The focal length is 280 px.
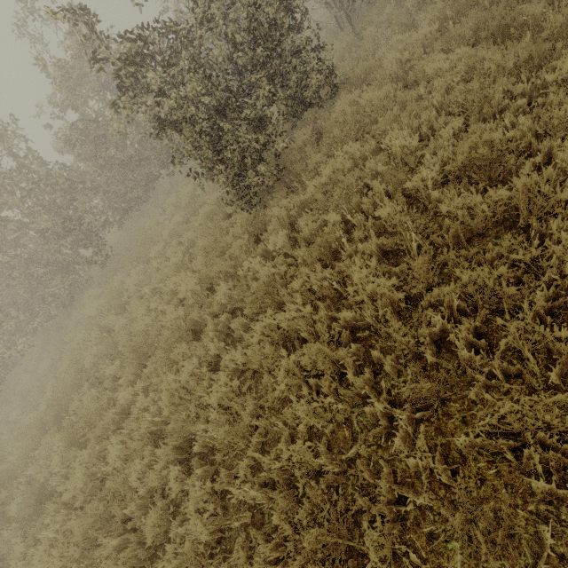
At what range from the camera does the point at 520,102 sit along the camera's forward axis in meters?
4.11

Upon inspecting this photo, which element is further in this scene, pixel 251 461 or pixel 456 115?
pixel 456 115

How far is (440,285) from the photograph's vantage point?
362 cm

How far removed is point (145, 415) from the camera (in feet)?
17.6

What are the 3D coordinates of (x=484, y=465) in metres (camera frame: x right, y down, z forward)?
(1.76, 1.60, 2.50)

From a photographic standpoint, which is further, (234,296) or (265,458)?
(234,296)

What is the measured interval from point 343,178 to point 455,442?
4.26 m

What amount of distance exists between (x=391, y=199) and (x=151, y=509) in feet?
21.0

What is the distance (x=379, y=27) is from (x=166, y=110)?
870cm

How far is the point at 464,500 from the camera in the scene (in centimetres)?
229

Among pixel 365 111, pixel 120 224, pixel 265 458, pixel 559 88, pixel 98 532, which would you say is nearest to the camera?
pixel 265 458

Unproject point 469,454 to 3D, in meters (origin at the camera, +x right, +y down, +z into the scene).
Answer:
(1.70, 1.56, 2.59)

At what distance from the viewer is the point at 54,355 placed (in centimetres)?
1053

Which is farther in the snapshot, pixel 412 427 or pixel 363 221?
pixel 363 221

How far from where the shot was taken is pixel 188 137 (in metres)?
5.98

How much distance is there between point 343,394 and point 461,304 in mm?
1636

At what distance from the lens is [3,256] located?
1038cm

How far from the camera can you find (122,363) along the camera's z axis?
730 centimetres

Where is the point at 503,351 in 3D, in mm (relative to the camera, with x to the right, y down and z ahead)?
(2209, 683, 2855)

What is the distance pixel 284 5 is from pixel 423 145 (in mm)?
4622

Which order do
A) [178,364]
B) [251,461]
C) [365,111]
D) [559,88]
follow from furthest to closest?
[365,111] > [178,364] > [559,88] > [251,461]

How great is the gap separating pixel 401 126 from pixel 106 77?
431 inches

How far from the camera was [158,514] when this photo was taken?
154 inches
